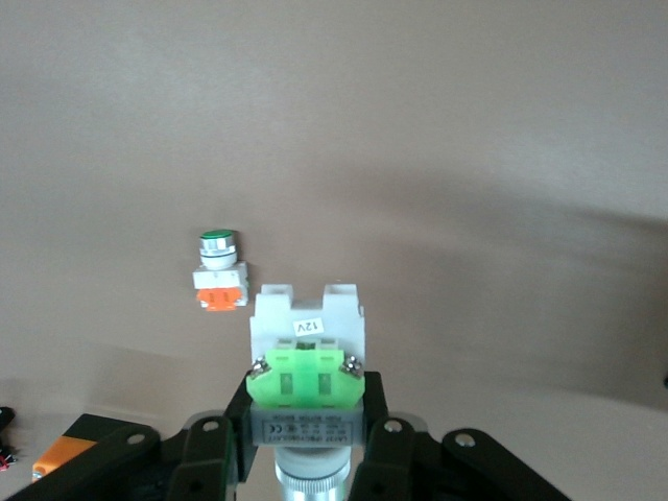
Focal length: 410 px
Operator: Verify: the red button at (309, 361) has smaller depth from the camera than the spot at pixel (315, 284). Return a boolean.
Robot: true
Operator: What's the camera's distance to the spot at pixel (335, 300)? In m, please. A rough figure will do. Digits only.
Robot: 0.14
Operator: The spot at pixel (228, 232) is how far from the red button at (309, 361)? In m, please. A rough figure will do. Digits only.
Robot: 0.23
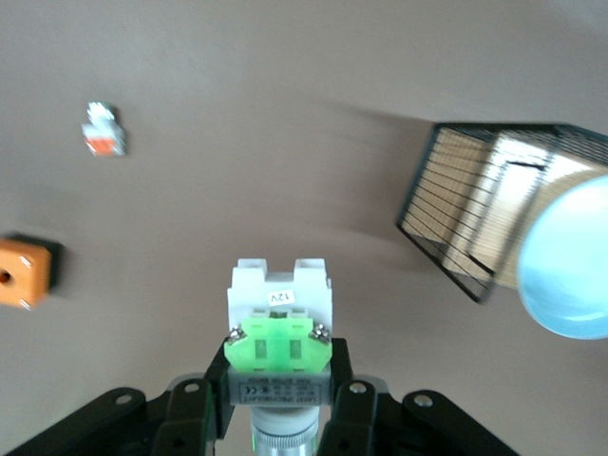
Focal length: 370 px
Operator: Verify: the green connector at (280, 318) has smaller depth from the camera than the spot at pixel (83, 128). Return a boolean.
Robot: true
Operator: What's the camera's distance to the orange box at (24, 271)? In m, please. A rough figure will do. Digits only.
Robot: 0.48
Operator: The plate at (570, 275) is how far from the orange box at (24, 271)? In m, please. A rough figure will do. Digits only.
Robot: 0.67
